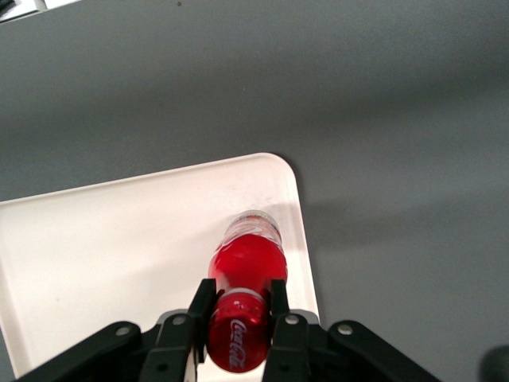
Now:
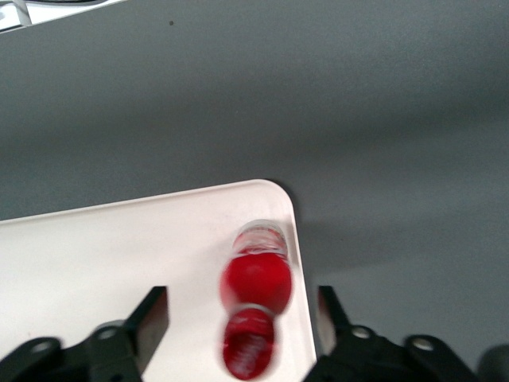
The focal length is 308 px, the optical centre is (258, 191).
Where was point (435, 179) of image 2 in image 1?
[435, 151]
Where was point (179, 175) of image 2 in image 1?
[190, 151]
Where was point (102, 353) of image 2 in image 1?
on the gripper
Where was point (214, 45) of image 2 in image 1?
[220, 25]
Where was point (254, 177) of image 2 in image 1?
[259, 150]
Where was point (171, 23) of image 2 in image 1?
[179, 4]
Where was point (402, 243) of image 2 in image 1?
[402, 213]
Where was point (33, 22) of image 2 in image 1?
[48, 7]
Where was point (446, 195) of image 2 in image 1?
[445, 166]
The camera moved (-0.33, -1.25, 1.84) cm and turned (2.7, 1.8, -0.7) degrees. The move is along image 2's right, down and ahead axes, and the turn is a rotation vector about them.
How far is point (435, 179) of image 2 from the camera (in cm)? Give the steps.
In image 1: (435, 151)
Lens distortion: small
Corrected for the turn = (435, 151) rotated by (-2.7, -1.8, 0.7) degrees = (422, 168)
Disparity in x = 422 - 435 = -13 px
Pixels from centre = 422 - 258 = 164 px
Depth = (focal length * move right - pixels from centre * move ahead) / disparity = (308 * (-0.33) - 164 * 1.84) / (-13) = (-101.64 - 301.76) / (-13) = -403.4 / (-13) = 31.0 cm
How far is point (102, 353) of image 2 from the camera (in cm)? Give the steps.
In image 1: it moves with the camera, so can't triangulate
Estimated depth: about 9.0 cm
